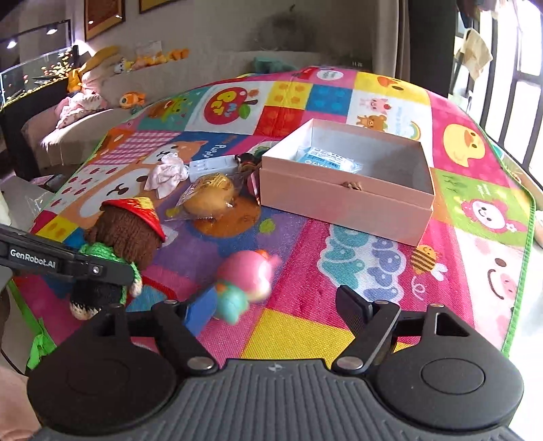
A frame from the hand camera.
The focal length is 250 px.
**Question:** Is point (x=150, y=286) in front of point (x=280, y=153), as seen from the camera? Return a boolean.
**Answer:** True

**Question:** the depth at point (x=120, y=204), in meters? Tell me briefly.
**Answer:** I'd estimate 0.199 meters.

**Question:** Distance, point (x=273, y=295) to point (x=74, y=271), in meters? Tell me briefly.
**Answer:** About 0.160 meters, straight-line.

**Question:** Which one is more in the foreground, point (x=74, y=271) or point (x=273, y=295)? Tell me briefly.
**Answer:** Point (x=74, y=271) is the nearer one.

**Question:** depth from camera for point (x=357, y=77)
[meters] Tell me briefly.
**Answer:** It's roughly 0.551 meters from the lens.

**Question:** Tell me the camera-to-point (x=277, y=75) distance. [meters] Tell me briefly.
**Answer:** Roughly 0.603 meters.

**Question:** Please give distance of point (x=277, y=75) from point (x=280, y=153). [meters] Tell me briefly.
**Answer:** Roughly 0.435 meters in a straight line.

